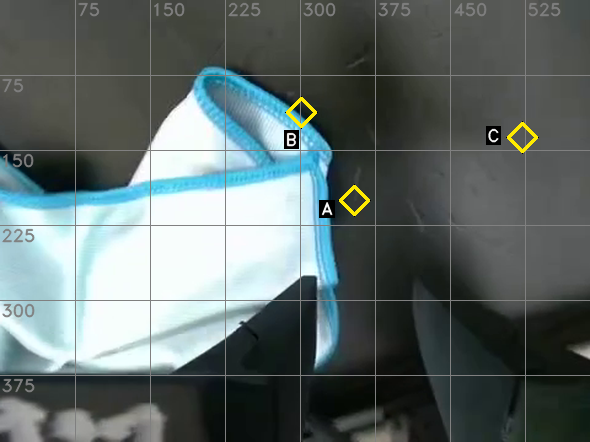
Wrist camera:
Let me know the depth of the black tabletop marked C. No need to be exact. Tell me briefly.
149 millimeters or so.

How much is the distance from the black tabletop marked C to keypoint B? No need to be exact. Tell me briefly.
Close to 88 millimeters.

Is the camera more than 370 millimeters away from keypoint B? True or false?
False.

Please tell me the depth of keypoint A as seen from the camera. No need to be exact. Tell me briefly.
I'd estimate 172 millimeters.

